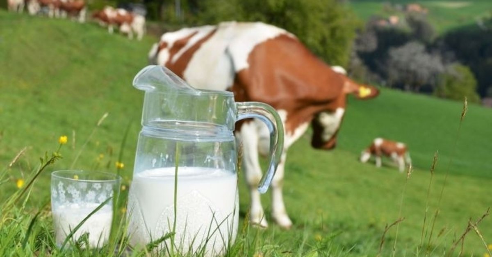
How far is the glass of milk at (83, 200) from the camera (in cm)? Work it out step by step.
Endpoints: (90, 171), (90, 247)
Physical size ≈ 22.3 cm
Size in pixels = 247 − 171 = 76 px
Focal length ≈ 730 px
Distance = focal length × physical size / size in pixels = 730 × 22.3 / 76 = 214.2 cm
